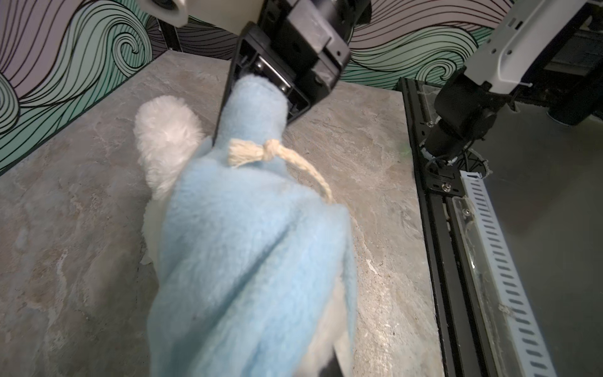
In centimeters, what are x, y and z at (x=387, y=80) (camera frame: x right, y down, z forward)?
(27.7, -32.6, 64.9)

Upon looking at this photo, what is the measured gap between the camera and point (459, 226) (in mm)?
353

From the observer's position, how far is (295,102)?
16.0cm

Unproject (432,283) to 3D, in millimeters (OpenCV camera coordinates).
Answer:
(193, 119, 300)

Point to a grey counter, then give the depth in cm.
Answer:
[71,228], 31.2 cm

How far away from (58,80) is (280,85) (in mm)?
594

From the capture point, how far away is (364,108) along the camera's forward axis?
0.534 m

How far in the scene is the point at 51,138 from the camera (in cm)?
42.2

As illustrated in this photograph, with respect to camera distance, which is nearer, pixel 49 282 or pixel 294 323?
pixel 294 323

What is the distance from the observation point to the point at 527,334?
268 mm

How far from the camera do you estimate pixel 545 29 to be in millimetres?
246

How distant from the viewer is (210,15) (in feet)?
0.503

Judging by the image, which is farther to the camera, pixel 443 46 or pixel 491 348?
pixel 443 46

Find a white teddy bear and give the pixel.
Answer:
[166, 137]

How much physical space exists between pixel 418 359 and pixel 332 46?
31.7 centimetres

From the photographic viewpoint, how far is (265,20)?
140 mm

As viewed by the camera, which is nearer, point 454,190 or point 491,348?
point 491,348

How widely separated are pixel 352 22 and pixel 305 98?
0.257ft

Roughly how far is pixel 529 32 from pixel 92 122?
0.733m
